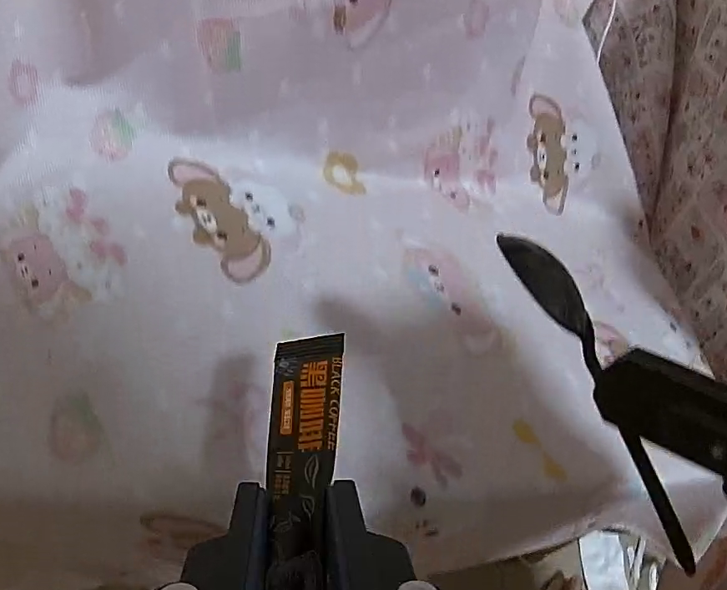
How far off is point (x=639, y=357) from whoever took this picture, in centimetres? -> 12.4
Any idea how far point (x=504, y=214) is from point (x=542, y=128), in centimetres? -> 8.2
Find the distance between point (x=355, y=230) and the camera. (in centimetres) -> 28.7
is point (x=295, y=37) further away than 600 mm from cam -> Nope.
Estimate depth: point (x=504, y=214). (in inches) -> 13.9
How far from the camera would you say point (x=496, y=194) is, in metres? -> 0.367
